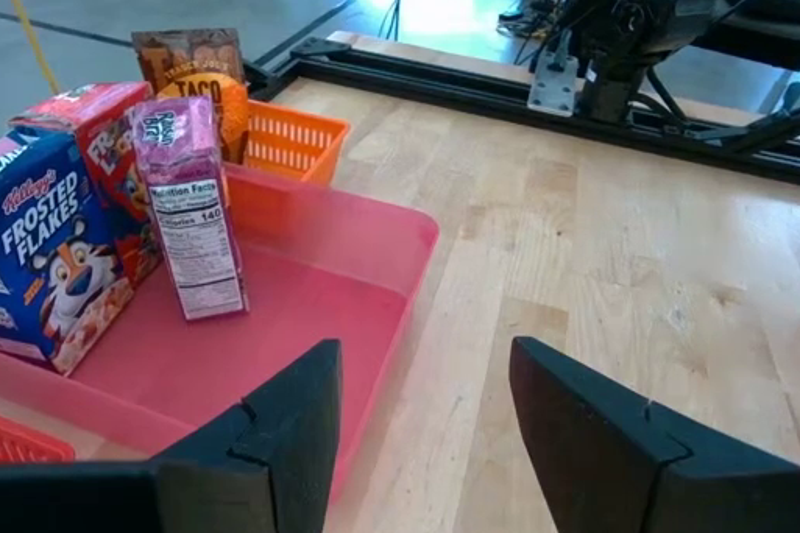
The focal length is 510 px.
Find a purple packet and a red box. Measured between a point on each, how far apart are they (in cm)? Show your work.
Purple packet: pixel (180, 165), depth ~ 24.8 cm
Red box: pixel (83, 112), depth ~ 27.4 cm
Offset across the image ~ 7.2 cm
Depth offset = 27.4 - 24.8 = 2.6 cm
Straight-line distance = sqrt(offset across the image**2 + depth offset**2) = sqrt(7.2**2 + 2.6**2) = 7.7 cm
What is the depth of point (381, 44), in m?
0.696
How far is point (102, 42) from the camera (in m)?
2.753
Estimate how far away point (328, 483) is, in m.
0.091
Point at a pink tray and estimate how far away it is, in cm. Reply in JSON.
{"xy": [336, 262], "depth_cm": 37.4}
